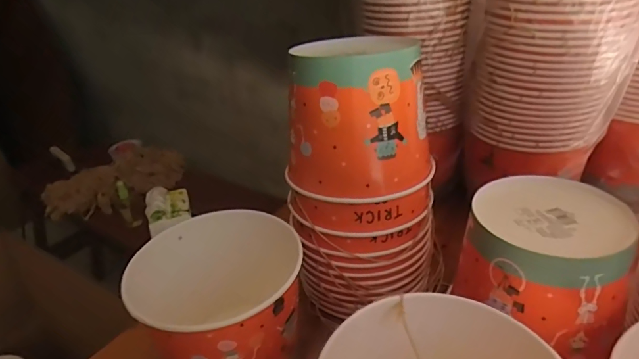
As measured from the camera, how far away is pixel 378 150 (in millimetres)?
397

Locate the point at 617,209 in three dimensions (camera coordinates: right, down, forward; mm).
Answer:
(266, 27, 379)

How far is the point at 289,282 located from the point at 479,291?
0.562 ft

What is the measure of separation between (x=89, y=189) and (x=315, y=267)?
94.4cm

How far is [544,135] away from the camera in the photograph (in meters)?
0.52

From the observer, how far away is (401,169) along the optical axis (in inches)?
16.22

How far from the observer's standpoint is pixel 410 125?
0.41 m

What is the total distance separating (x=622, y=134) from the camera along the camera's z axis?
0.61 m

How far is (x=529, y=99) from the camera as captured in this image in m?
0.51

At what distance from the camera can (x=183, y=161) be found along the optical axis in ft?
4.28

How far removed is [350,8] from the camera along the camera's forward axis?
2.085ft

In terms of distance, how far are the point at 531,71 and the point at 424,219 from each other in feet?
0.71

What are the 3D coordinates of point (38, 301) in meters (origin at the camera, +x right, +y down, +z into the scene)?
(-0.588, 0.255, 0.888)

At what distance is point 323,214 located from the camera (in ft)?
1.44

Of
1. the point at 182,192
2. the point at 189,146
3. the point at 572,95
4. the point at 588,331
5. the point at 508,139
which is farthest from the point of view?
the point at 189,146

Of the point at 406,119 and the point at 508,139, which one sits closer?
the point at 406,119

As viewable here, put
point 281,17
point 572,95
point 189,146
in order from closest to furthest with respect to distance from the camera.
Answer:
1. point 572,95
2. point 281,17
3. point 189,146

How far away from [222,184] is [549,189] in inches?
40.11

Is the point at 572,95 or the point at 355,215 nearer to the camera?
the point at 355,215

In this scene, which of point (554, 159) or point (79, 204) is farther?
point (79, 204)

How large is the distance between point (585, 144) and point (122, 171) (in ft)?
3.79

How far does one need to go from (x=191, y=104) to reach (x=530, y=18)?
41.90 inches

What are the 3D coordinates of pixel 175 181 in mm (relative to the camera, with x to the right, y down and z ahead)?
(-422, 5, 1247)
